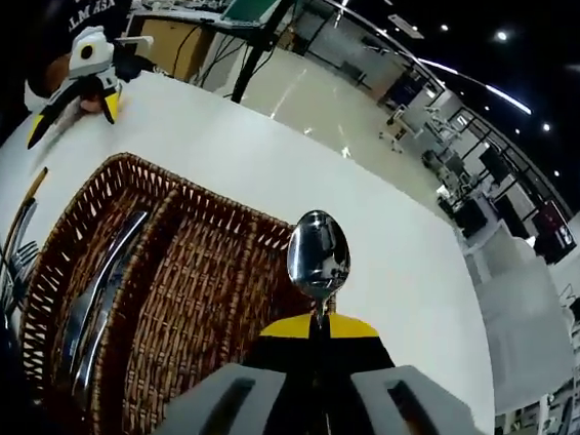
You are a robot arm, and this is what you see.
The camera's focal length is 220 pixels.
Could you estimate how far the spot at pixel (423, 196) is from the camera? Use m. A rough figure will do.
3.0 m

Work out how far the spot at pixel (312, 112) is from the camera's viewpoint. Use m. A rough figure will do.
2.8 m

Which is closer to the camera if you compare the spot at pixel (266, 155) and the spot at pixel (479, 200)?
The spot at pixel (266, 155)

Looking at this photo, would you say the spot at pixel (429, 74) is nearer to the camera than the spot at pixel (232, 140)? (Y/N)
N

